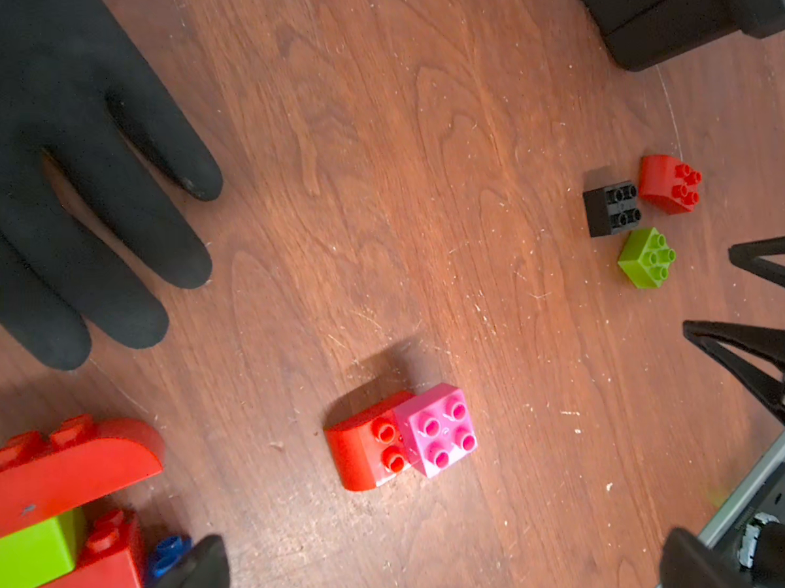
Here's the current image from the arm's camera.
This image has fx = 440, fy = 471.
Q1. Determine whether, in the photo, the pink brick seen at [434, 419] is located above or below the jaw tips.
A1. above

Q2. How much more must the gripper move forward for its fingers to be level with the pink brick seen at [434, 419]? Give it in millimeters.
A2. around 103 mm

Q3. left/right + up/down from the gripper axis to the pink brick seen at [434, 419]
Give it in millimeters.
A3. 7 mm left; 60 mm down

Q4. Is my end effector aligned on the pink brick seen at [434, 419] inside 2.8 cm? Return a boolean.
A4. false

